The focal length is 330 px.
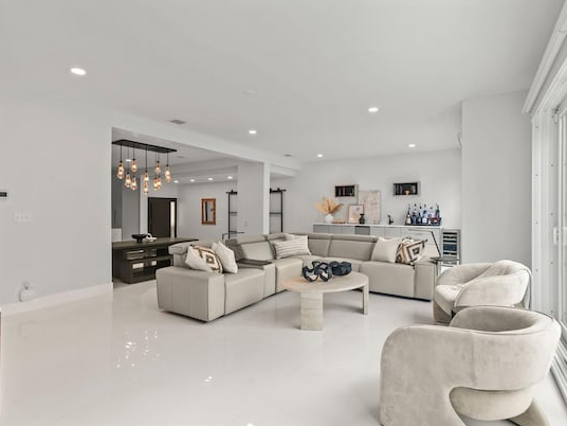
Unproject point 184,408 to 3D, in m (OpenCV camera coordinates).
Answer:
(-0.60, 1.19, 2.01)

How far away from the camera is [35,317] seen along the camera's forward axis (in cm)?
366

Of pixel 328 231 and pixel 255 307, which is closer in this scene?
pixel 255 307

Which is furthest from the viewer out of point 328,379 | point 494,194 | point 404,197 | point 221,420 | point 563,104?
point 404,197

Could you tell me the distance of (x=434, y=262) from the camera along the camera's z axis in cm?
461

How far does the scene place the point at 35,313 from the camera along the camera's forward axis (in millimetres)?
3803

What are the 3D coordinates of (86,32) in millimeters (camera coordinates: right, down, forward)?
(-1617, -1476, 2700)

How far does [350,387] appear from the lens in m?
2.28

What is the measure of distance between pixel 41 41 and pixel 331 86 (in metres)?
2.88

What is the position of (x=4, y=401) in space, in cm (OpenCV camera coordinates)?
(-176, 118, 206)

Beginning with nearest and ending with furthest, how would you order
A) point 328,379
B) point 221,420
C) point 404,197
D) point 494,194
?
point 221,420 → point 328,379 → point 494,194 → point 404,197

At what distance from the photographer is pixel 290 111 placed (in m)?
4.92

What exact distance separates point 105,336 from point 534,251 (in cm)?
439

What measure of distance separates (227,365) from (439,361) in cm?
160

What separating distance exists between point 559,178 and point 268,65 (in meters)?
2.92

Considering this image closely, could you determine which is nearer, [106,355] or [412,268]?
[106,355]

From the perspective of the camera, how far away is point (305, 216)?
9.68 m

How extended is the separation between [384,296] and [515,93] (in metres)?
3.04

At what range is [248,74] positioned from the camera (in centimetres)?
357

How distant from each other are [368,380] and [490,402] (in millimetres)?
893

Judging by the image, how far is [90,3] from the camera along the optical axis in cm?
233

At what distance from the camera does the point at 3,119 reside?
3.70m

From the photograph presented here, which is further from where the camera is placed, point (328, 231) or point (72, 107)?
point (328, 231)
